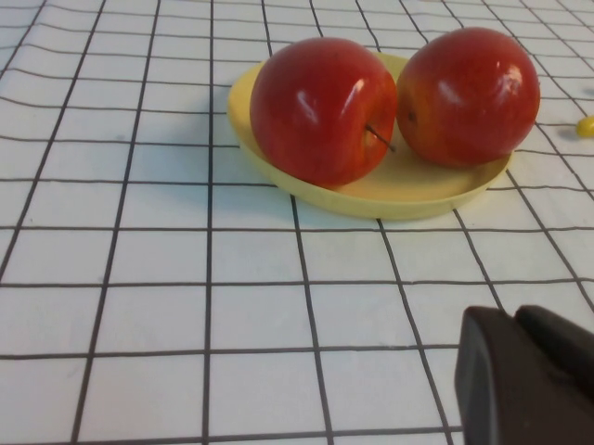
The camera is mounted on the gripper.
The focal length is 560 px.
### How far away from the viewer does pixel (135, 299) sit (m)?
0.264 meters

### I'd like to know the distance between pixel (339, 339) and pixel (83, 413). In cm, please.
11.2 centimeters

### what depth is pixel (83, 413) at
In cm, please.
22.1 centimeters

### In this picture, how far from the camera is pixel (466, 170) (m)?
0.361 meters

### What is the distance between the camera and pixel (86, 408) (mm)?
222 millimeters

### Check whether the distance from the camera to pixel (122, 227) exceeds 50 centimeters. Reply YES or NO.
NO

